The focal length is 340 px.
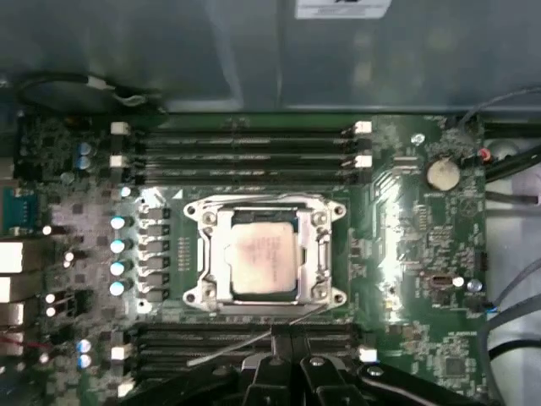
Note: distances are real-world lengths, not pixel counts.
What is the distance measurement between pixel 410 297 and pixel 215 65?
0.588 feet

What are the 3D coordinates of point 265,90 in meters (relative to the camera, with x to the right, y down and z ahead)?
(-0.002, -0.063, 0.184)

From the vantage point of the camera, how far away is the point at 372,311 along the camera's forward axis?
214mm

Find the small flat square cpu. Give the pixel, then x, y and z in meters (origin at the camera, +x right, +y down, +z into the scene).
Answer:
(263,260), at (-0.003, 0.033, 0.206)

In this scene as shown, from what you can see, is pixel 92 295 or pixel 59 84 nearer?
pixel 59 84

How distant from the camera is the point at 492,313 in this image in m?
0.196

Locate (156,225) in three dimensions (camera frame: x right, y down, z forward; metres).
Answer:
(-0.070, 0.012, 0.209)

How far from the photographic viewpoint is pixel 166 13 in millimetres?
116

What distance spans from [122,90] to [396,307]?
21.0cm

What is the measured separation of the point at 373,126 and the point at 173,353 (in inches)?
7.60

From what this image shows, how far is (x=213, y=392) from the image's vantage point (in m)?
0.095

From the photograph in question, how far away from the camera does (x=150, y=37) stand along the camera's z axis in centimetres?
13.2

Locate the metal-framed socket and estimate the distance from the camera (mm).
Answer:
(202, 253), 210 mm

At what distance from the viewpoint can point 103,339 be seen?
21.3cm

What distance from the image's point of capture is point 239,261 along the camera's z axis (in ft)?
0.678

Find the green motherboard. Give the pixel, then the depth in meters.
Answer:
(406,253), 0.215 meters

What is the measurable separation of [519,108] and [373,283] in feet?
0.476

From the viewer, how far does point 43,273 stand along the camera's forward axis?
0.214m

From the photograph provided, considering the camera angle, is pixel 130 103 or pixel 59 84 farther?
pixel 130 103

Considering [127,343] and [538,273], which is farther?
[538,273]
